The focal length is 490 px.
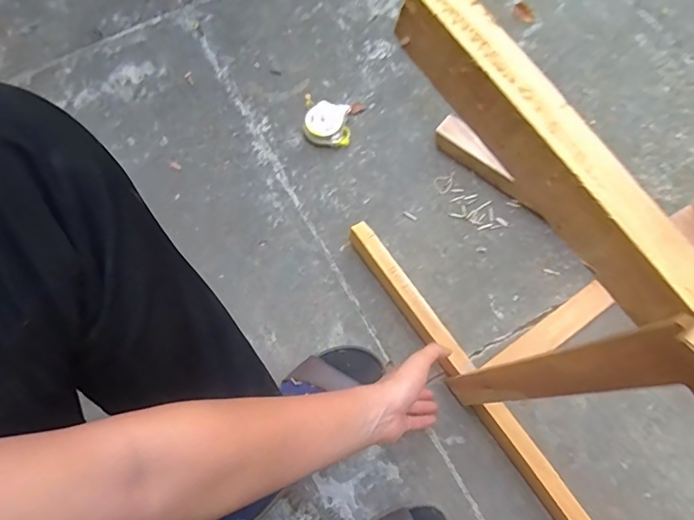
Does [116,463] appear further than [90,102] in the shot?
No

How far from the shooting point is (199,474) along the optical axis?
0.31m

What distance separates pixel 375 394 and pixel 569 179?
0.27 metres

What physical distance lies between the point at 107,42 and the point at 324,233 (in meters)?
0.57

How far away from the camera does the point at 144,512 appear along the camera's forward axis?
277 mm

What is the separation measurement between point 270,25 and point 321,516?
834 mm

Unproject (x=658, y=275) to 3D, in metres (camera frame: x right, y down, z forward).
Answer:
(0.182, 0.009, 0.283)

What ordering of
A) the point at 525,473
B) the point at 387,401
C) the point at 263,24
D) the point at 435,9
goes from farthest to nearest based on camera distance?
the point at 263,24 → the point at 525,473 → the point at 387,401 → the point at 435,9

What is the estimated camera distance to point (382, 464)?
0.62m

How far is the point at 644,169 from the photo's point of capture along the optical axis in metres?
0.80

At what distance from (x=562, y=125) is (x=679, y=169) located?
647 millimetres

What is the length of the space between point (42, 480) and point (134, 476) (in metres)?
0.05

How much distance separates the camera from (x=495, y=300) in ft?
2.29

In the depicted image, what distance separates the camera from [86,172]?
267 millimetres

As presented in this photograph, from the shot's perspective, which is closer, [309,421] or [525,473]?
[309,421]

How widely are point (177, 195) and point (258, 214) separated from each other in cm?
13.8

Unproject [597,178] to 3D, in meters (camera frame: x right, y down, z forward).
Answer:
(0.151, -0.049, 0.292)

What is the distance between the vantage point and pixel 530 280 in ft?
2.33

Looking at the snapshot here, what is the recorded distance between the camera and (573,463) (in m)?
0.61

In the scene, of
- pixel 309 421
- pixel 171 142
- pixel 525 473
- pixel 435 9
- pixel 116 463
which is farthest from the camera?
pixel 171 142

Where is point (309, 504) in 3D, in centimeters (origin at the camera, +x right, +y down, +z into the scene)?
(-4.6, 30.5, 60.4)

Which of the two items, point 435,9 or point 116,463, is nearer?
point 116,463

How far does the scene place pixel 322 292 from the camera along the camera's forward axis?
70.7 cm
